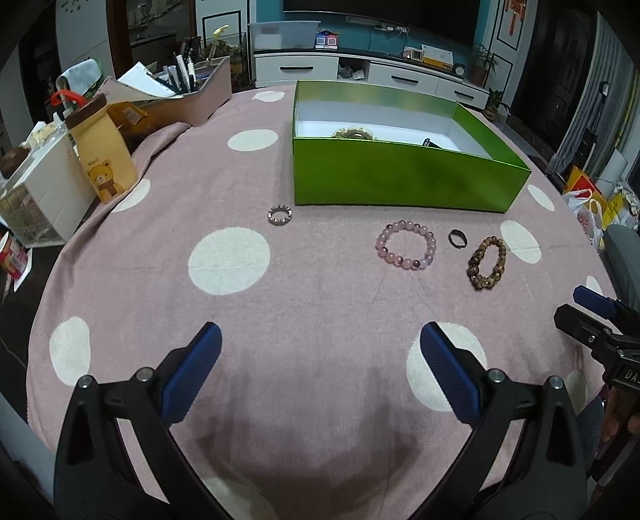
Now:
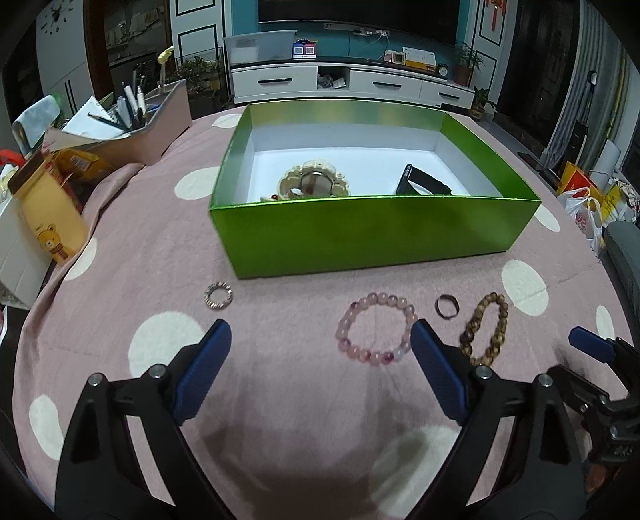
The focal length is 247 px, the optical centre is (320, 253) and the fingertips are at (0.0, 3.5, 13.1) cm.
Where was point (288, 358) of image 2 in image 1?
[339, 259]
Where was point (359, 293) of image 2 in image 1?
[391, 220]
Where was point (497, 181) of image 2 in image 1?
[497, 158]
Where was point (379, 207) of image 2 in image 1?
[408, 155]
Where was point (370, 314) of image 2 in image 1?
[400, 235]
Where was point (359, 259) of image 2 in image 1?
[390, 198]
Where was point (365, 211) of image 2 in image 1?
[401, 155]
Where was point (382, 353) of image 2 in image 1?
[411, 260]
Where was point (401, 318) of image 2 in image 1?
[424, 241]
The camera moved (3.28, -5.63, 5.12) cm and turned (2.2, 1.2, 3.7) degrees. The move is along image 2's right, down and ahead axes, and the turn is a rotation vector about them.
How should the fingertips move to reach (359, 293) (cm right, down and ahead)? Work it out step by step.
Same point in image 1: (391, 220)
Lens distortion: small
Corrected for the turn = (391, 220) rotated by (-2.2, -1.2, -3.7) degrees = (383, 225)
Parallax in y = 225 - 293 = -68 px
Pixels from centre = 225 - 253 = -28 px
Depth = (focal length * move down - pixels from centre * move ahead) / parallax = (247 * (-5.63) - (-28) * 5.12) / (-68) = (-1390.61 - (-143.36)) / (-68) = -1247.25 / (-68) = 18.3 cm
Right of the camera ~ 3.0 cm
Down from the camera ~ 3.1 cm
From the fingertips = (right, down, depth) - fingertips = (3.0, 3.1, 18.3) - (0.0, 3.5, 13.1) = (3.0, -0.4, 5.2) cm
Between the fingers? no
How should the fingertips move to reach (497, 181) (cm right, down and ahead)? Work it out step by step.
Same point in image 1: (497, 158)
Lens distortion: too large to triangulate
Depth ~ 21.3 cm
Right of the camera ~ 19.7 cm
Down from the camera ~ -8.0 cm
From the fingertips = (right, down, depth) - fingertips = (19.7, -8.0, 21.3) - (0.0, 3.5, 13.1) = (19.7, -11.5, 8.2) cm
Between the fingers? no
